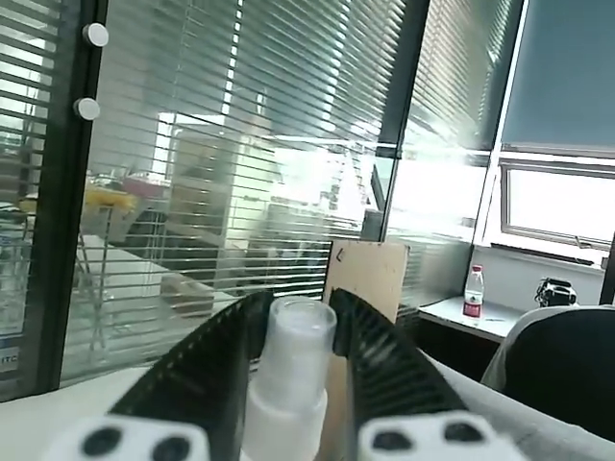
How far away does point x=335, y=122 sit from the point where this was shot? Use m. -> 1.185 meters
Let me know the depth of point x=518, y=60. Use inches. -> 89.9 inches
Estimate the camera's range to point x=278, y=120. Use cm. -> 100.7 centimeters
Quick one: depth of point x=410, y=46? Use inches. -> 55.5 inches
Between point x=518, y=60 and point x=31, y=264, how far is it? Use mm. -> 2404 millimeters
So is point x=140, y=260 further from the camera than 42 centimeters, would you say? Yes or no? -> yes
